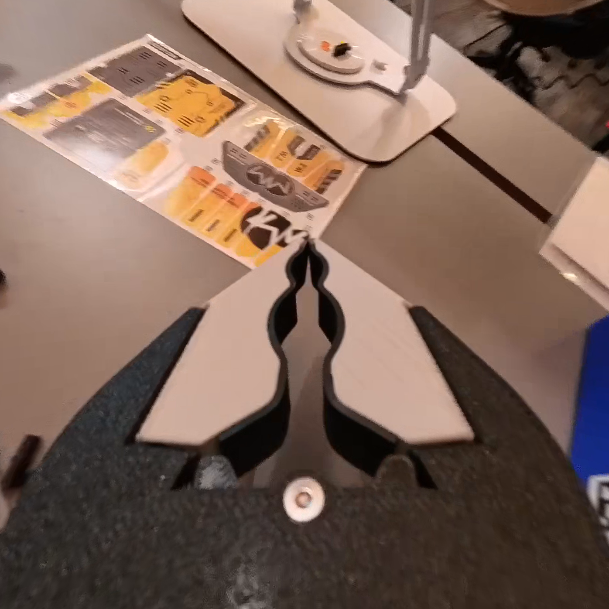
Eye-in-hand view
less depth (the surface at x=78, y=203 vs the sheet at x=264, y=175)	The surface at x=78, y=203
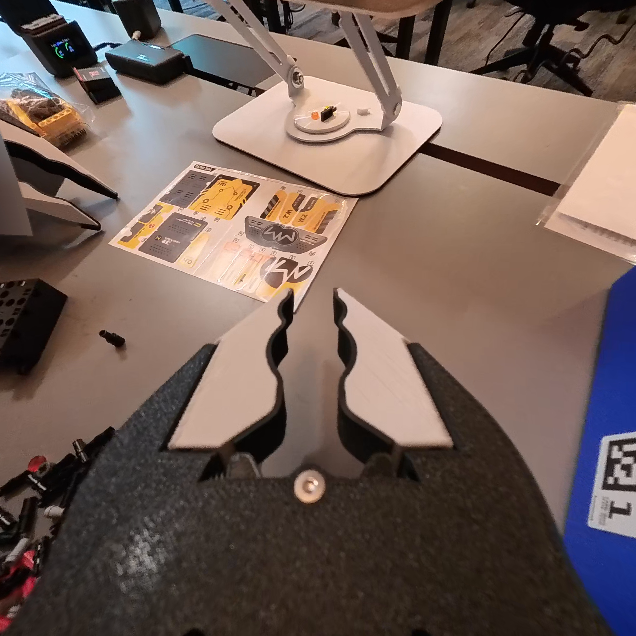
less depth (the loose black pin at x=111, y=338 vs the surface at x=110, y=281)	The loose black pin at x=111, y=338
